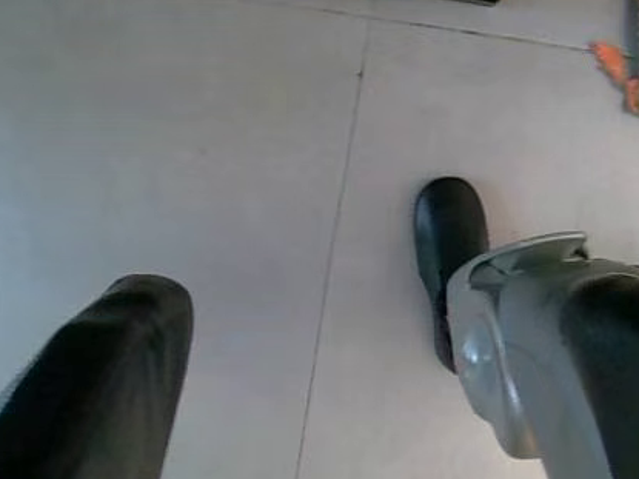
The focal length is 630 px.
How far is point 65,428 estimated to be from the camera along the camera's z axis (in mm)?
61

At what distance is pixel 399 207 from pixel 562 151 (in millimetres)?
162

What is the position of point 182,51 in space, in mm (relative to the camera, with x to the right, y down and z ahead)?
(-132, -181, 615)

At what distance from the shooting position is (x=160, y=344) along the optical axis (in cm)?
8.7

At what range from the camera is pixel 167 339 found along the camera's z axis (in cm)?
9.0

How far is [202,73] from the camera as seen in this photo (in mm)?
615

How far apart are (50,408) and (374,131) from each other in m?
0.559

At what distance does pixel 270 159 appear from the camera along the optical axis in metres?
0.615

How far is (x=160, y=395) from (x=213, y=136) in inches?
21.65

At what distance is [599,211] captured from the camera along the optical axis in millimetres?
589

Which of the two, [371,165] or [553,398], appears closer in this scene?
[553,398]

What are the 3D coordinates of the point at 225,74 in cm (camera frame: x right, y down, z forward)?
(-9.0, -15.8, 61.2)

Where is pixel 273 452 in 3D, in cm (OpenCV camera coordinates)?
(-4.8, 22.2, 64.6)

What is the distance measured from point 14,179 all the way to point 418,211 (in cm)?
40.7

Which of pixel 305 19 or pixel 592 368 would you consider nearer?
pixel 592 368

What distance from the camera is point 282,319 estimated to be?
2.063 ft

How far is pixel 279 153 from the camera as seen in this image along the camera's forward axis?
2.013 ft

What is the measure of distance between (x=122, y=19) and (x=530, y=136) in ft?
1.335

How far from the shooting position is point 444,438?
0.630 meters

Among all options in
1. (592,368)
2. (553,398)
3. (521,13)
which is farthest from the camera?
(521,13)

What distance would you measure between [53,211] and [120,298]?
1.998 feet

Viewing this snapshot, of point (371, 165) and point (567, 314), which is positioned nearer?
point (567, 314)

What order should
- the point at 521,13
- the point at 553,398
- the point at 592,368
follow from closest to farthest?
the point at 592,368 → the point at 553,398 → the point at 521,13
